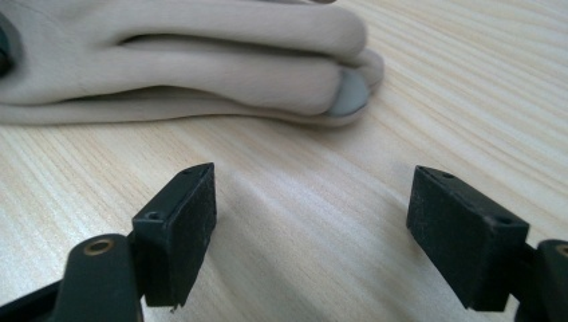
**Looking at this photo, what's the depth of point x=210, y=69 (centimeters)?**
10.4

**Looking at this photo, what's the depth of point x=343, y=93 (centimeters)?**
11.9

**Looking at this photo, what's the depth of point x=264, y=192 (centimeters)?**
11.3

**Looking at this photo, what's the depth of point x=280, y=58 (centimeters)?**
10.5

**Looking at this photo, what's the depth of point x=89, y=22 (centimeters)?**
10.8

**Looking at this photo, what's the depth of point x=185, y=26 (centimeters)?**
10.1

